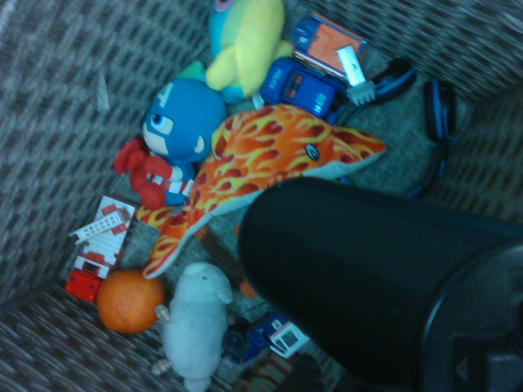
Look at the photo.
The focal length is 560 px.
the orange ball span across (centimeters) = 7
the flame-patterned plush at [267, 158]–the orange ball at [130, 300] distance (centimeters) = 23
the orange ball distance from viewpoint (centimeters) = 64
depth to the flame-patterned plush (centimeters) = 60
